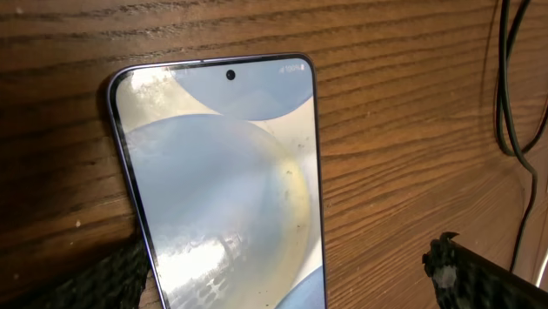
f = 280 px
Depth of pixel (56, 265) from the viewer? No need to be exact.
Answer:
About 8 cm.
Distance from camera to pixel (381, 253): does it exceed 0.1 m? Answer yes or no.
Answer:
Yes.
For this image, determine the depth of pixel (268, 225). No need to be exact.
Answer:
About 12 cm.
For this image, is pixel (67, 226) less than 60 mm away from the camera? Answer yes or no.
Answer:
No.
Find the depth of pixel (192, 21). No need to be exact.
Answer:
About 9 cm.
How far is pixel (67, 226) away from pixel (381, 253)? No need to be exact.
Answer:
About 17 cm.
